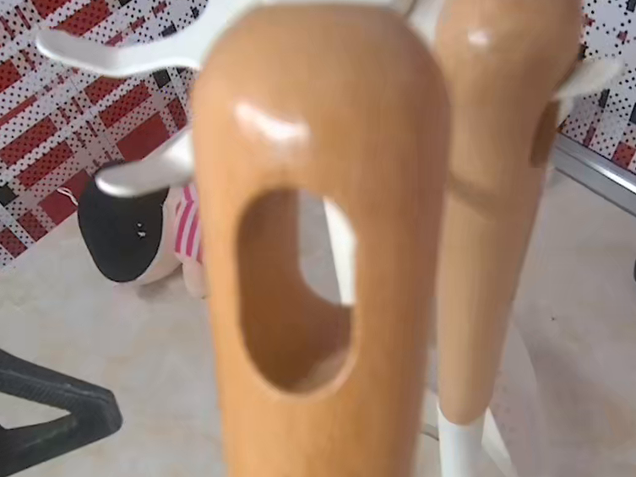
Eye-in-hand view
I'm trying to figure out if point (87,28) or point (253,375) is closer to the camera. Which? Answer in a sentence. Comparing point (87,28) with point (253,375), the nearer to the camera is point (253,375).
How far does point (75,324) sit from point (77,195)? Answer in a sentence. A string stretched from point (77,195) to point (75,324) would measure 20.4 cm.
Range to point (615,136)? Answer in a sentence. Point (615,136) has a depth from the camera of 61.5 cm.
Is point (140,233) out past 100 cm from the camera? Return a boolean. false
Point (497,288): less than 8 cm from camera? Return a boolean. false
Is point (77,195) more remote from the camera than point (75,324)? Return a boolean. true
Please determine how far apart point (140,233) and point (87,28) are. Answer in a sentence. The distance from point (140,233) to point (87,28) is 24.4 cm.
